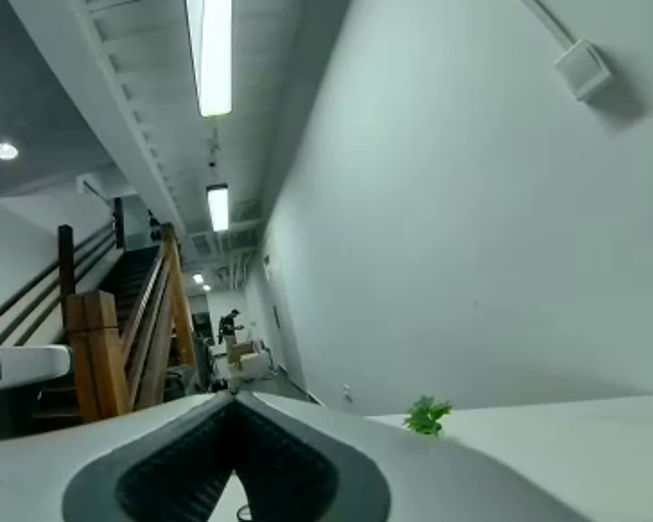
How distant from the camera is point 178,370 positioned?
2.155 metres

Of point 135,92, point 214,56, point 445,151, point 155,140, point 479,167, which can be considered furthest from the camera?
point 155,140

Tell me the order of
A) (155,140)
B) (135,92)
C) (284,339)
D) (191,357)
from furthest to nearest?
1. (284,339)
2. (191,357)
3. (155,140)
4. (135,92)

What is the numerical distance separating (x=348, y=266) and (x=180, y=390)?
1.769m

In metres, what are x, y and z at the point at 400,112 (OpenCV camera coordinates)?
(0.292, -0.530, 0.945)

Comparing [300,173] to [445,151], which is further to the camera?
[300,173]

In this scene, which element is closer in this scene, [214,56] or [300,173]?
[214,56]

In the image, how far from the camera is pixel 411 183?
39.66 inches

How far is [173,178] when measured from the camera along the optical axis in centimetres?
243.2

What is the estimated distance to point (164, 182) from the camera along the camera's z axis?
2.330 metres

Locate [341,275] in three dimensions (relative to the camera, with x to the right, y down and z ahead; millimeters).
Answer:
(97, 89, 1736)

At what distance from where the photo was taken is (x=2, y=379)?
0.086 meters

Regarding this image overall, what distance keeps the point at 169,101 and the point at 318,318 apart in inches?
81.27

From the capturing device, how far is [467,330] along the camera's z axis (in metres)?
0.881

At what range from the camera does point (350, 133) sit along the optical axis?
50.49 inches

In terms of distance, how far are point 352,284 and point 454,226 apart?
0.826m

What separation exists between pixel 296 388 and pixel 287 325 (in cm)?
97.0

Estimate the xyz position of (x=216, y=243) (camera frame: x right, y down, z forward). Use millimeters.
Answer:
(-1780, -304, 4134)

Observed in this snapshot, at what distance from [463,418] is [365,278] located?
3.014 ft

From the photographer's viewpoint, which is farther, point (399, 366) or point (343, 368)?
point (343, 368)

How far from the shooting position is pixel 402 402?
128.1 cm

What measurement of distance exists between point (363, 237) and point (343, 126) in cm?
56.9

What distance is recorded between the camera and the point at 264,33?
1304 mm
